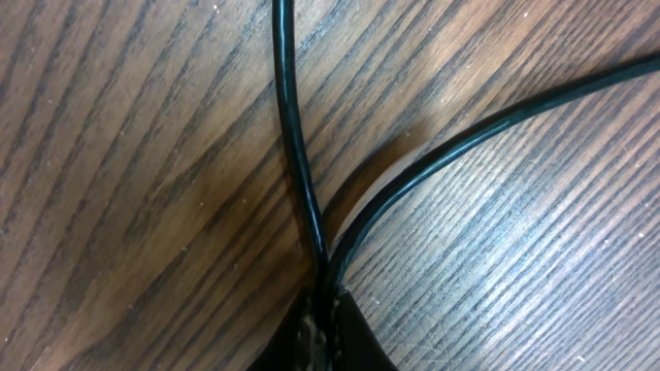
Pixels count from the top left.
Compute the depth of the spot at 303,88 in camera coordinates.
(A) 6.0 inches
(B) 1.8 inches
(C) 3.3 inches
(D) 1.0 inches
C
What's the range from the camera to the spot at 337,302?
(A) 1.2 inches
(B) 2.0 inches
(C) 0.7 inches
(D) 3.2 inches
D
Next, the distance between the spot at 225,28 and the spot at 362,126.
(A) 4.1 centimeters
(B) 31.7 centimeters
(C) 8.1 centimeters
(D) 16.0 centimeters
A
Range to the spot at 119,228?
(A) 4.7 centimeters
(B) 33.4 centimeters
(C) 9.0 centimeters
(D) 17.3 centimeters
C
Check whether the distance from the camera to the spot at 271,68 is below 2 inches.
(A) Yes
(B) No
B
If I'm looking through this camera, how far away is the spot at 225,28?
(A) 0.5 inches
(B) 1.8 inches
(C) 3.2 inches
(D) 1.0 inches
C
